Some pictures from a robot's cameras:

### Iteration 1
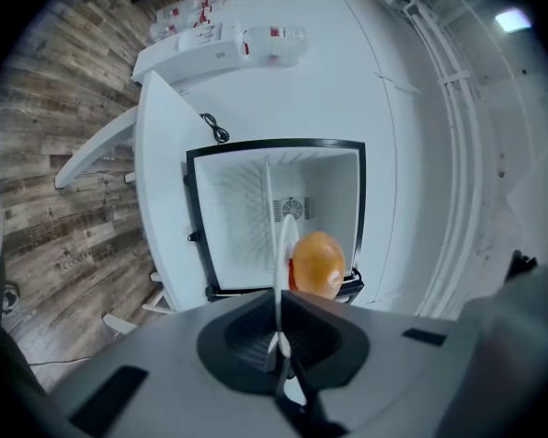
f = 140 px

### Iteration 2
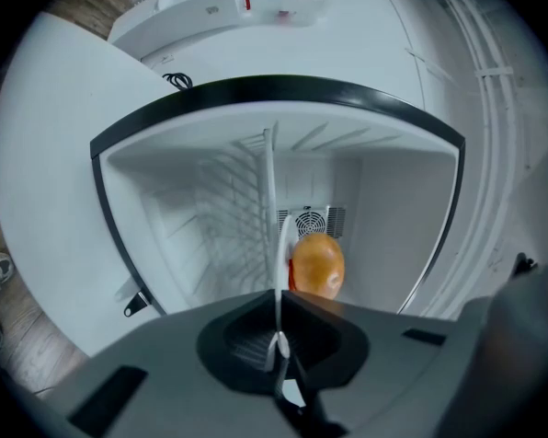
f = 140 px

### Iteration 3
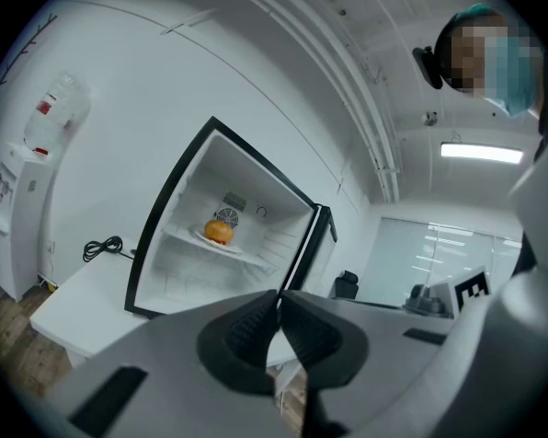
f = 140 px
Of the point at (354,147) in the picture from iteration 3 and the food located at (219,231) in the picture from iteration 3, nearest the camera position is the food located at (219,231) in the picture from iteration 3.
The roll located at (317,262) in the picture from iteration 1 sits 5.5 inches from the camera.
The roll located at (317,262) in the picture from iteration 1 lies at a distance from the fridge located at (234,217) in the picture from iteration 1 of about 18.2 inches.
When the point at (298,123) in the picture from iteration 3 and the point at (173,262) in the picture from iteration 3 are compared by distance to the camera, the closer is the point at (173,262) in the picture from iteration 3.
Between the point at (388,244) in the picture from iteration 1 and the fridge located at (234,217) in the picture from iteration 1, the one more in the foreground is the fridge located at (234,217) in the picture from iteration 1.
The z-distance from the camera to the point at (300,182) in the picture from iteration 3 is 54.0 inches.
